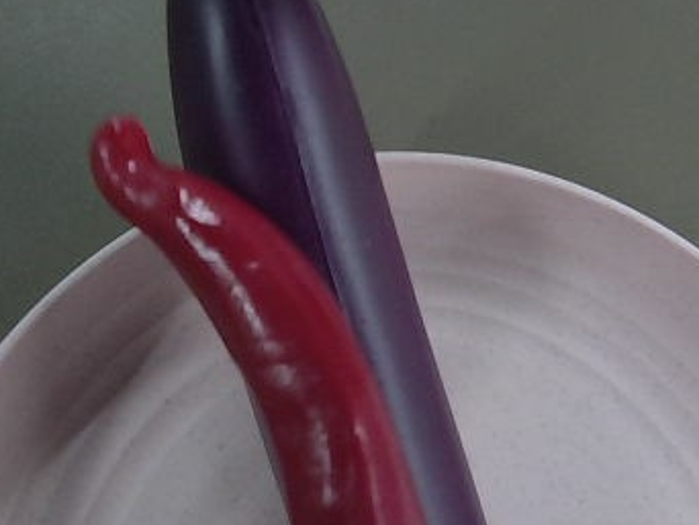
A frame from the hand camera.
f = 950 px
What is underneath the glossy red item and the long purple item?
a pale round dish
Based on this photo, what's the distance between the spot at pixel column 90, row 289 and the eggplant at column 346, row 272? Roughly is fine. Reply in plain English.
Best guess: 69 millimeters.
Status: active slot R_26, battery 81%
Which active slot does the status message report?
The active slot is R_26.
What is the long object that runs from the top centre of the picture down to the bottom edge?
an eggplant
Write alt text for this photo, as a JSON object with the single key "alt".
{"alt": "A glossy red chili and a purple eggplant over a pale round dish"}
